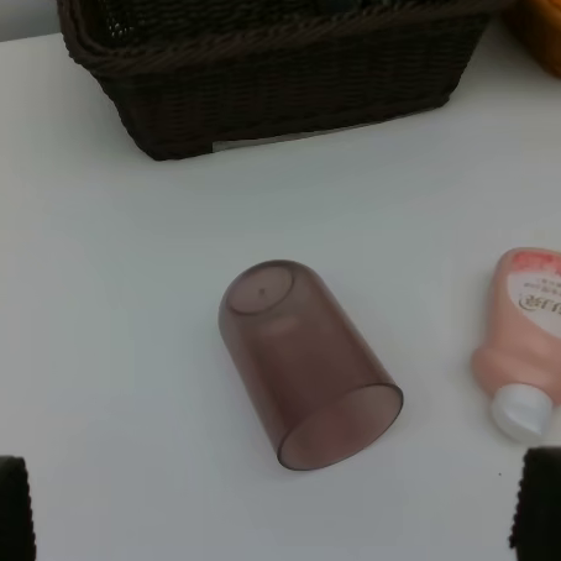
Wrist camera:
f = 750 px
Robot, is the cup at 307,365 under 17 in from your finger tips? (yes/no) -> yes
